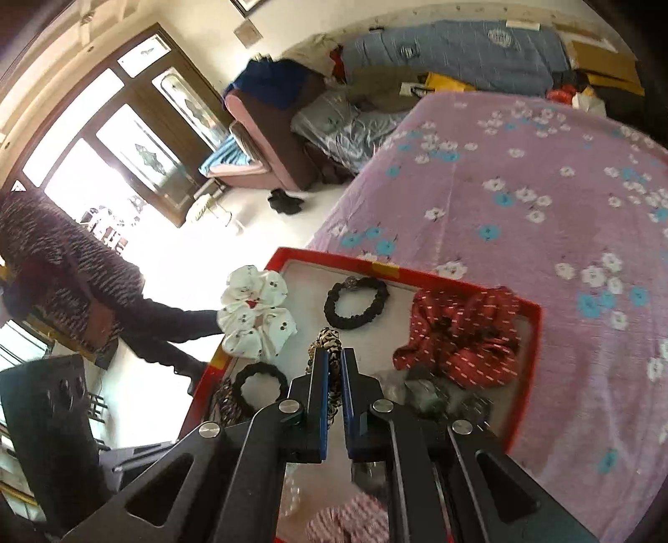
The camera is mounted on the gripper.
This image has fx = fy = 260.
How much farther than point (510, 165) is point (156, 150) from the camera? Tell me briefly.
2049 millimetres behind.
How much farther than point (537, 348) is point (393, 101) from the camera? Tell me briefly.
989 millimetres behind.
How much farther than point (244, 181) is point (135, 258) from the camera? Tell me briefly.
614 millimetres behind.
